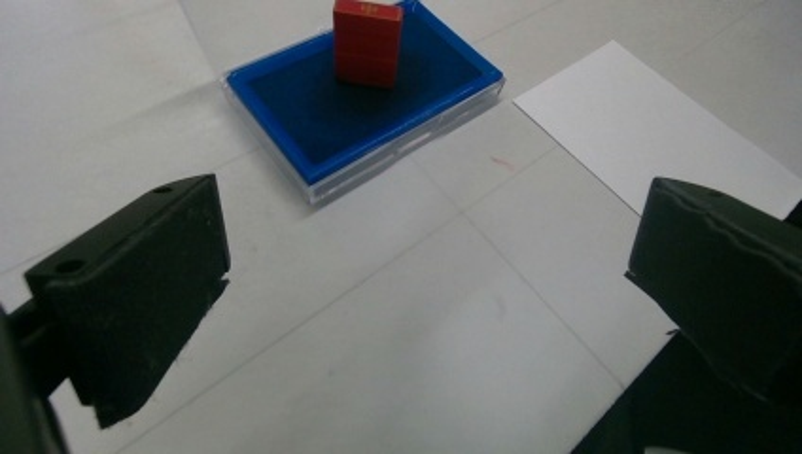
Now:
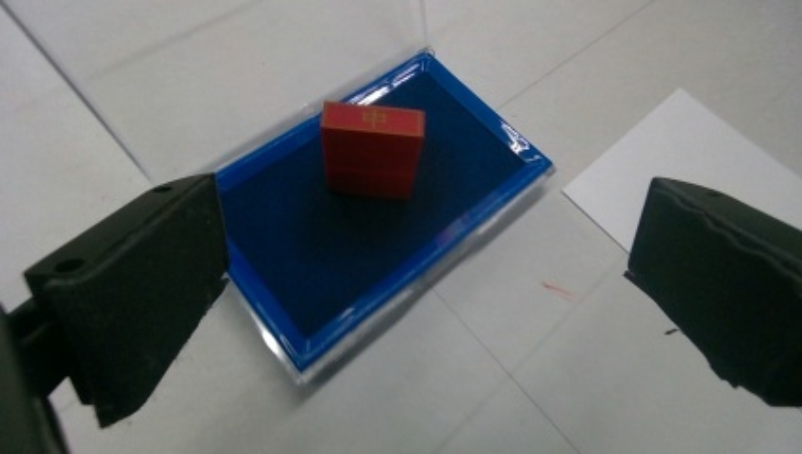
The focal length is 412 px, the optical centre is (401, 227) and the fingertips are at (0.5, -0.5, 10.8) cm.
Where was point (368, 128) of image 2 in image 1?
[364, 13]
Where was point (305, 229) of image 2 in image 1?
[317, 101]
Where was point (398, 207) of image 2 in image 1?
[384, 93]
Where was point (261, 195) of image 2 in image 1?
[287, 79]
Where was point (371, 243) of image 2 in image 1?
[364, 113]
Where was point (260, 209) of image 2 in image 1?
[285, 87]
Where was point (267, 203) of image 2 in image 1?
[290, 84]
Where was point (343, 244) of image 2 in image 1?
[343, 112]
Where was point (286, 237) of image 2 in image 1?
[303, 105]
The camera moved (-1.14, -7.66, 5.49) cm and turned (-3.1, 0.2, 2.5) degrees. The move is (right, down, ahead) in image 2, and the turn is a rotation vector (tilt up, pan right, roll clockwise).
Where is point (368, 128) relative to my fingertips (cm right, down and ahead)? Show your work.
Match in image 1: (364, 13)
Lens distortion: small
With the camera's turn undone = (364, 13) rotated by (3.1, -0.2, -2.5) degrees = (351, -14)
Shift in y = -14 - 128 = -142 px
Pixels from centre = -14 - 227 = -241 px
Depth = (focal length * move down - pixels from centre * move ahead) / shift = (412 * (-7.66) - (-241) * 5.49) / (-142) = (-3155.92 - (-1323.09)) / (-142) = -1832.83 / (-142) = 12.9 cm
Right of the camera = (x - centre x) * depth / focal length = (368 - 401) * 12.9 / 412 = -1.0 cm
Down from the camera = (y - centre y) * depth / focal length = (128 - 227) * 12.9 / 412 = -3.1 cm
From the fingertips = (right, down, depth) - fingertips = (-1.0, -3.1, 12.9) - (0.5, -0.5, 10.8) = (-1.5, -2.6, 2.1) cm
Would the fingertips close on that exact spot? no
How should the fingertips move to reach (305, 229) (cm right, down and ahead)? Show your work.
Match in image 1: (317, 101)
Lens distortion: small
With the camera's turn undone = (317, 101) rotated by (3.1, -0.2, -2.5) degrees = (308, 80)
Shift in y = 80 - 229 = -149 px
Pixels from centre = 80 - 227 = -147 px
Depth = (focal length * move down - pixels from centre * move ahead) / shift = (412 * (-7.66) - (-147) * 5.49) / (-149) = (-3155.92 - (-807.03)) / (-149) = -2348.89 / (-149) = 15.8 cm
Right of the camera = (x - centre x) * depth / focal length = (305 - 401) * 15.8 / 412 = -3.7 cm
Down from the camera = (y - centre y) * depth / focal length = (229 - 227) * 15.8 / 412 = 0.1 cm
From the fingertips = (right, down, depth) - fingertips = (-3.7, 0.1, 15.8) - (0.5, -0.5, 10.8) = (-4.2, 0.6, 5.0) cm
Would the fingertips close on that exact spot? no
